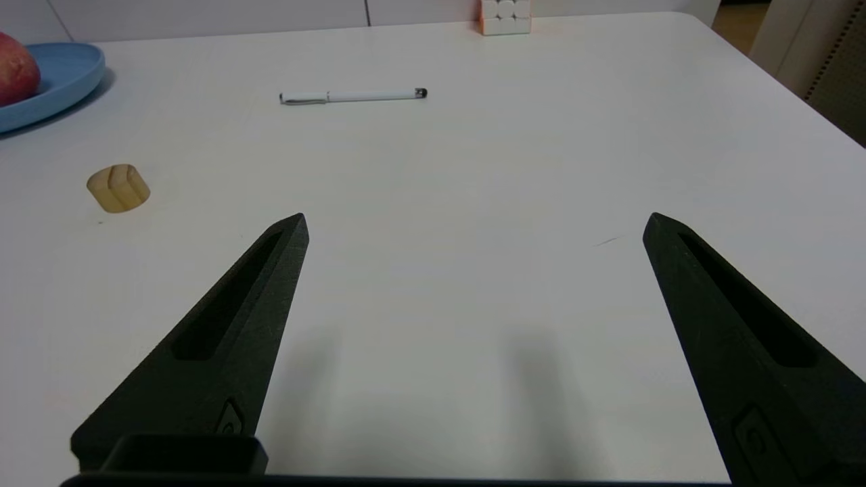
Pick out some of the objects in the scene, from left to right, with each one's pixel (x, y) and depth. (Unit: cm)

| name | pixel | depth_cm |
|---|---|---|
| blue plate | [70, 72] | 49.3 |
| wooden block | [118, 188] | 30.0 |
| white pen | [314, 97] | 41.5 |

